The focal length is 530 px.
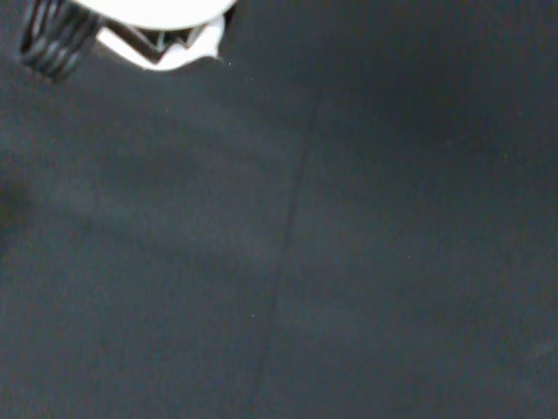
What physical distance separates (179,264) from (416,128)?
8.89 inches

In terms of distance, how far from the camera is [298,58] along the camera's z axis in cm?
42.0

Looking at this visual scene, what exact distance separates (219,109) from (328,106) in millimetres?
87

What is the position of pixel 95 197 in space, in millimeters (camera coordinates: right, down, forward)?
(-112, -8, 321)

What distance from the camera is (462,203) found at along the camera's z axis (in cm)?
41.8

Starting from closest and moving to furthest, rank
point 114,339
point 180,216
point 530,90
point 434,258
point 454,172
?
point 114,339 → point 180,216 → point 434,258 → point 454,172 → point 530,90

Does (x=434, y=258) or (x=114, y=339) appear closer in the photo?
(x=114, y=339)

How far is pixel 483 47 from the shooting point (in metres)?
0.502

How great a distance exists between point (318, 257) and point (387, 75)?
181mm

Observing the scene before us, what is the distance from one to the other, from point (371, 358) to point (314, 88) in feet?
0.671

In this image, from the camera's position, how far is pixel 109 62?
1.184ft

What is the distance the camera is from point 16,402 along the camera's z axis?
0.872 feet

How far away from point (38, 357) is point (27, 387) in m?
0.015

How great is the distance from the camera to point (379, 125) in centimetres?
42.0

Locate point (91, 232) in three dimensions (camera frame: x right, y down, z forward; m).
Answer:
(-0.110, 0.013, 0.312)

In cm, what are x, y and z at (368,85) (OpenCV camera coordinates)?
(7.0, -10.1, 43.3)

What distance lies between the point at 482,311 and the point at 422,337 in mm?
57

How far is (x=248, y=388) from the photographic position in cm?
30.6

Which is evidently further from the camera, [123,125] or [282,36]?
[282,36]

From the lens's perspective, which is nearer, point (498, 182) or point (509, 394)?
point (509, 394)

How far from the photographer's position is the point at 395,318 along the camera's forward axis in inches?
14.09

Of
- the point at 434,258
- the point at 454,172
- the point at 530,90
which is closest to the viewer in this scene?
the point at 434,258

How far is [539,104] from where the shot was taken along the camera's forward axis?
496 millimetres
